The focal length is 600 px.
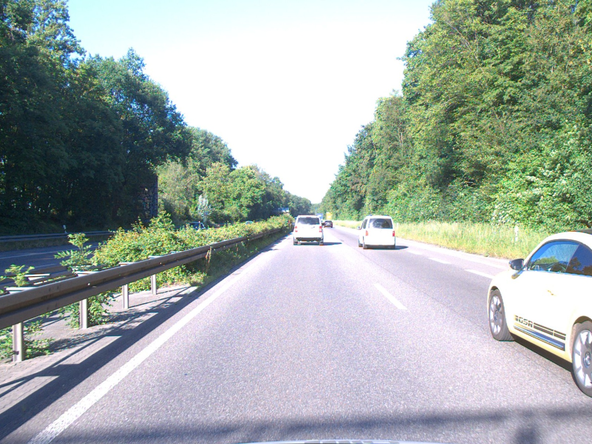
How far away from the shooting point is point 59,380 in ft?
19.1

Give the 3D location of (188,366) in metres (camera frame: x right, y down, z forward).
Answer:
(-1.12, 1.44, 6.30)

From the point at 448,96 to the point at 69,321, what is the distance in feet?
119

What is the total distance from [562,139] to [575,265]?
795 inches

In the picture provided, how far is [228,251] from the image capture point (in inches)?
865

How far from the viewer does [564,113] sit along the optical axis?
34467 millimetres

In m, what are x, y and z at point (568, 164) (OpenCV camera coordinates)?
(11.86, -2.38, 25.60)

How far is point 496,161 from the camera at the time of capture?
34459mm

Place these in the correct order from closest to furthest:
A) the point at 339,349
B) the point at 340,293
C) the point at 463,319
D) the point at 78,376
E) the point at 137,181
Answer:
the point at 78,376 → the point at 339,349 → the point at 463,319 → the point at 340,293 → the point at 137,181

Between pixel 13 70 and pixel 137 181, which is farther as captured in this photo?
pixel 137 181

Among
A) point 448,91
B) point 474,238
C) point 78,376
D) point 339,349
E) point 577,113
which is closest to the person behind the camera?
point 78,376

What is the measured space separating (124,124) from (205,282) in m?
47.3

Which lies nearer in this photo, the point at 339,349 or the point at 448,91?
the point at 339,349

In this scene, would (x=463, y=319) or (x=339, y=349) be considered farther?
(x=463, y=319)

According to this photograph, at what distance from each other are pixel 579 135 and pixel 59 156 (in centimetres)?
3186

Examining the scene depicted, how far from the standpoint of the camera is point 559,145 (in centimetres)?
2571

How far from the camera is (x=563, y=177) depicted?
25.7 meters

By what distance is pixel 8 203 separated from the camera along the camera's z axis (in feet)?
133

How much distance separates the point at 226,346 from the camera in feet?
24.0

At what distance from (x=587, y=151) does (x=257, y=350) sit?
22484mm

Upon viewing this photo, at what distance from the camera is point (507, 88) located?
3778 centimetres

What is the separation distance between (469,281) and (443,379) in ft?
33.0

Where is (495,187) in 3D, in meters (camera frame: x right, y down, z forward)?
(12.11, -2.02, 35.80)
